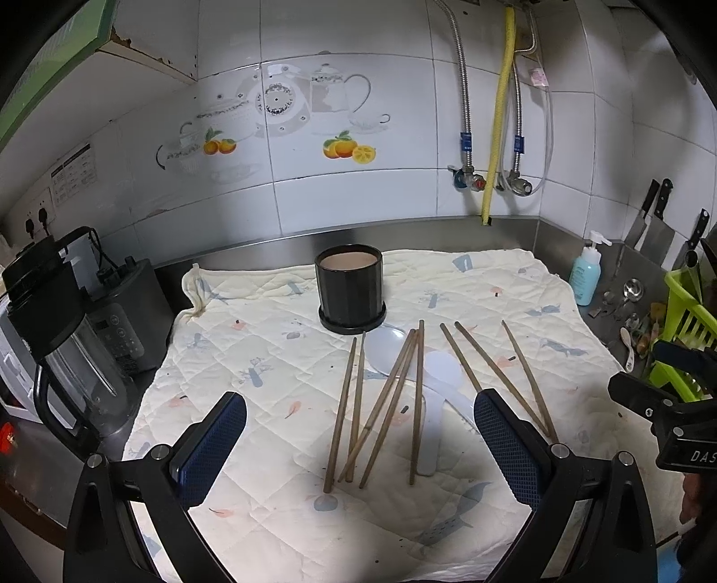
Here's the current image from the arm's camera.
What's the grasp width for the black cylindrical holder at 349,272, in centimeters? 9.5 cm.
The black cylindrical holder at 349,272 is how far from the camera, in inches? 14.8 in.
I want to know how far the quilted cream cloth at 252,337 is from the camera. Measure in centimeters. 43.9 cm.
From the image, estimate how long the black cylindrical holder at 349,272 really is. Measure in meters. 0.152 m.
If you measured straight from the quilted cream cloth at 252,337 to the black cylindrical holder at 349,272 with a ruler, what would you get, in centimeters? 20.2 cm.
